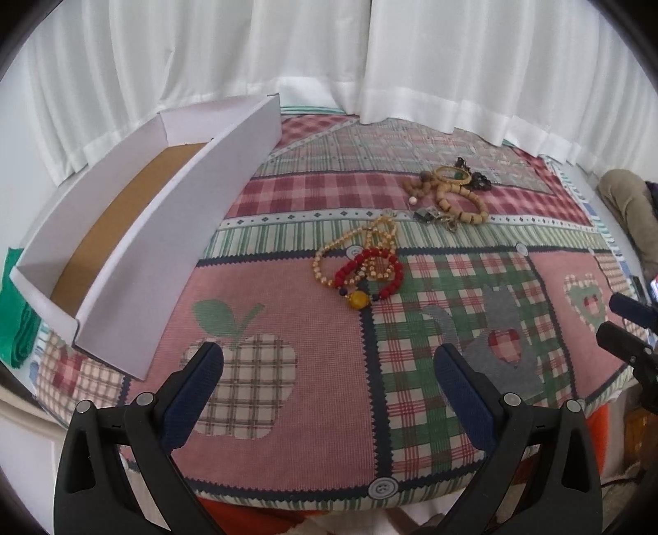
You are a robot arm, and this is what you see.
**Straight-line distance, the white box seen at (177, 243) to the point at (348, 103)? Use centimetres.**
I get 51.0 centimetres.

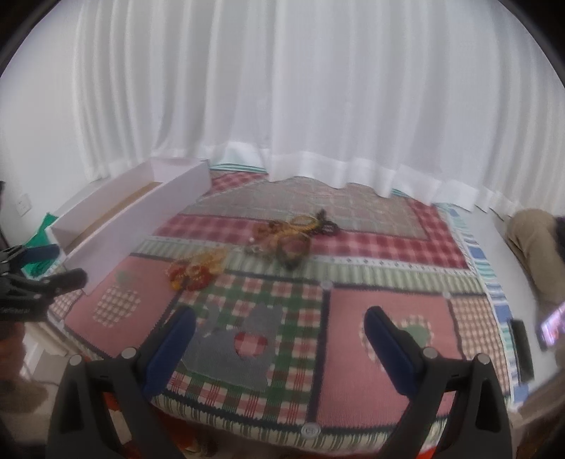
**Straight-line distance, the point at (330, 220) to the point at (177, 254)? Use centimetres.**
I get 33.7 centimetres.

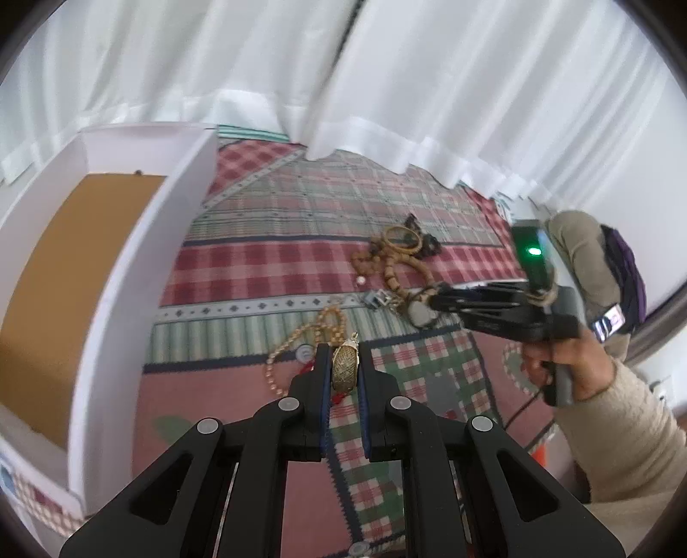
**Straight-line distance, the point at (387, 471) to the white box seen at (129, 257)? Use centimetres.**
I get 32.1 centimetres.

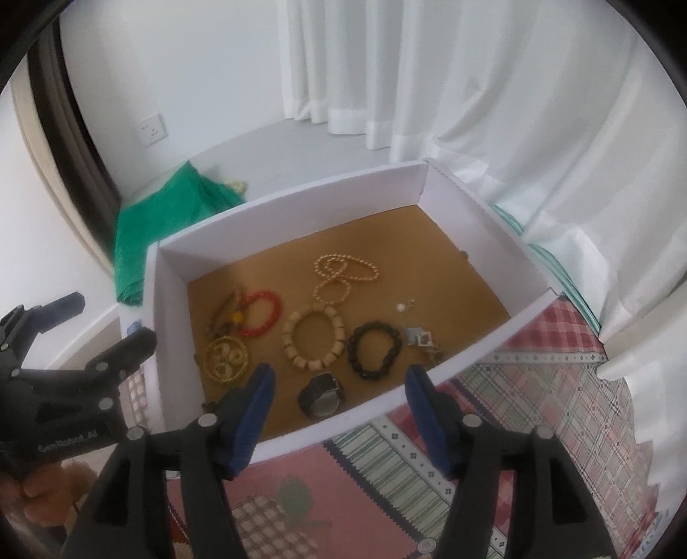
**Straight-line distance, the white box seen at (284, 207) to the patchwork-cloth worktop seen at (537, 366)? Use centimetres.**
I get 43.7 centimetres.

